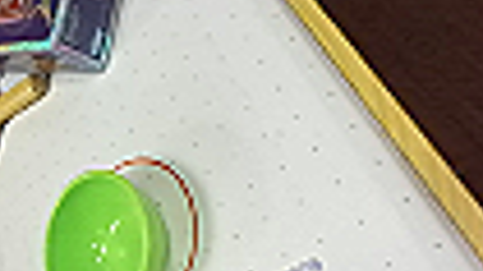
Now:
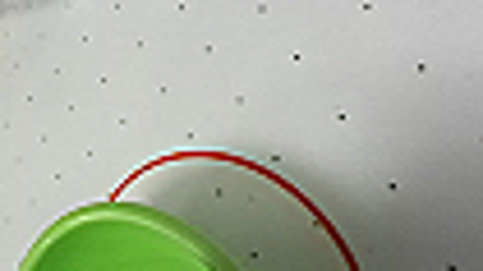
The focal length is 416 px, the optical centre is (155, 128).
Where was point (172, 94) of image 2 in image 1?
[135, 132]
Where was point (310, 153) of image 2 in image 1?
[183, 161]
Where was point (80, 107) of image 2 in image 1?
[92, 136]
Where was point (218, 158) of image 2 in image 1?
[150, 162]
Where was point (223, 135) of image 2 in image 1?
[154, 152]
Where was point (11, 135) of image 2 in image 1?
[54, 149]
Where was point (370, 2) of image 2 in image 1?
[208, 101]
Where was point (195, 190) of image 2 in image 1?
[140, 177]
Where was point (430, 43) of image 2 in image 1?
[224, 119]
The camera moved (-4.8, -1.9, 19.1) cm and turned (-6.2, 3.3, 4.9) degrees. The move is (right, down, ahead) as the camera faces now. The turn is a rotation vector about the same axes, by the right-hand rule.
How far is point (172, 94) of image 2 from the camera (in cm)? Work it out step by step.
Match in image 1: (135, 132)
Lens distortion: small
Corrected for the turn = (135, 132) rotated by (6.2, -3.3, -4.9) degrees = (109, 90)
Parallax in x = 109 - 172 = -63 px
Pixels from centre = 109 - 155 = -46 px
Depth = (focal length · move right - pixels from centre · move ahead) / parallax = (416 · (-4.8) - (-46) · 19.1) / (-63) = (-1996.8 - (-878.6)) / (-63) = -1118.2 / (-63) = 17.7 cm
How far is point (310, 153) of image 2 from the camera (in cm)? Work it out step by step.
Match in image 1: (183, 161)
Lens distortion: small
Corrected for the turn = (183, 161) rotated by (6.2, -3.3, -4.9) degrees = (160, 114)
Parallax in x = 160 - 310 = -150 px
Pixels from centre = 160 - 155 = 5 px
Depth = (focal length · move right - pixels from centre · move ahead) / parallax = (416 · (-4.8) - 5 · 19.1) / (-150) = (-1996.8 - 95.5) / (-150) = -2092.3 / (-150) = 13.9 cm
